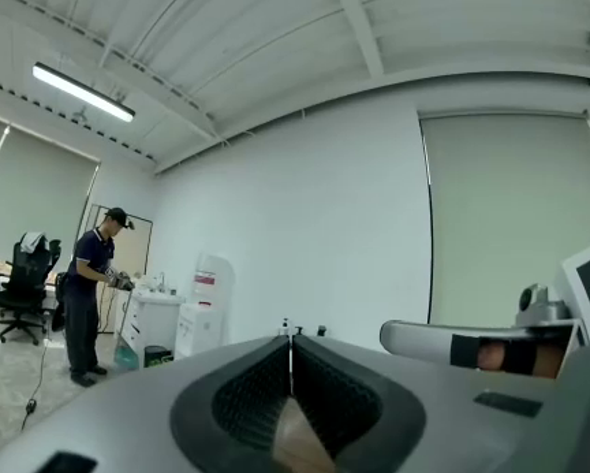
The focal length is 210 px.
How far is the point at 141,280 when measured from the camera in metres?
2.266

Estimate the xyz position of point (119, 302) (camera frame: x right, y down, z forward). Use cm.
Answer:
(-225.7, 85.9, 210.0)

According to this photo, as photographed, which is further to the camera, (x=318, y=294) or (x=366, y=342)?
(x=318, y=294)

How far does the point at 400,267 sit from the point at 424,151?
0.807m

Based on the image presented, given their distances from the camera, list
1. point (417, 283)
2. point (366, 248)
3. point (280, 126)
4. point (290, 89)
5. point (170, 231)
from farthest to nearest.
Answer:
1. point (170, 231)
2. point (280, 126)
3. point (290, 89)
4. point (366, 248)
5. point (417, 283)

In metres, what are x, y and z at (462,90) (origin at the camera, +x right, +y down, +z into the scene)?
(1.286, -1.114, 1.123)

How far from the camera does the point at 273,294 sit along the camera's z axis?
153.5 cm

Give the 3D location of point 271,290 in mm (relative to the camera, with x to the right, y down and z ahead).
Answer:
(-185, 419, 1556)

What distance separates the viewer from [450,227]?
115.6 cm

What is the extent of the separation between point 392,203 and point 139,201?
3.777 metres

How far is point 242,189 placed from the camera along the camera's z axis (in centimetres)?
202.1

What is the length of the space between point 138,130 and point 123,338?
2.776 m

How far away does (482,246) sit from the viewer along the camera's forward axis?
3.359 feet

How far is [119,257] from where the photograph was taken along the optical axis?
2609 mm

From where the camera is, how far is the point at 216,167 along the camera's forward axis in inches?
94.17

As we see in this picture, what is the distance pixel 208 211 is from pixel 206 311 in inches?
45.57

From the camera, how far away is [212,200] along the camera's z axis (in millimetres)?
2250

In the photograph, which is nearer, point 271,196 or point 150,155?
point 271,196

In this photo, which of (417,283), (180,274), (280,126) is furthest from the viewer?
(180,274)

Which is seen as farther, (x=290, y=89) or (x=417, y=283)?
(x=290, y=89)

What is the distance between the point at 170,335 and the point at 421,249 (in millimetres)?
2434

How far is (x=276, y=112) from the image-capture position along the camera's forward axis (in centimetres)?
180.8

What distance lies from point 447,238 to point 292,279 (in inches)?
42.82
